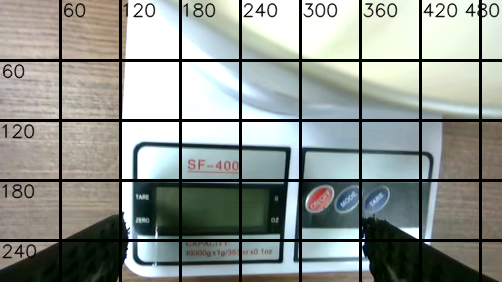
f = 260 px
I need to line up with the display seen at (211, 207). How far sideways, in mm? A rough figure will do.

Left 17 mm

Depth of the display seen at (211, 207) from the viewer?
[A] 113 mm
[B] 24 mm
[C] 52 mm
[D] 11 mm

A

